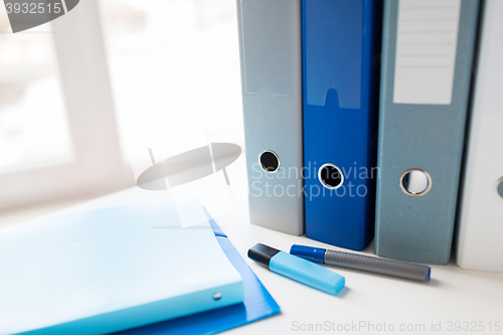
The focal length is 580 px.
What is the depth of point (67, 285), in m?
0.50
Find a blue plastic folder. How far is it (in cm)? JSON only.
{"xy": [220, 315], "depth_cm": 49.5}
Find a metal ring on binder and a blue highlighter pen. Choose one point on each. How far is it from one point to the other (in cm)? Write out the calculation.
Metal ring on binder: at (415, 193), depth ≈ 53.2 cm
Blue highlighter pen: at (297, 269), depth ≈ 53.6 cm
Gap across the image ≈ 13.0 cm
Depth gap = 53.6 - 53.2 = 0.4 cm
Total distance = sqrt(gap across the image^2 + depth gap^2) = sqrt(13.0^2 + 0.4^2) = 13.0 cm
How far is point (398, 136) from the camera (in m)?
0.52
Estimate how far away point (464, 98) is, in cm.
49.4
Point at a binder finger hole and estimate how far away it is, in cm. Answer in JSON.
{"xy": [415, 182], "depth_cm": 53.6}
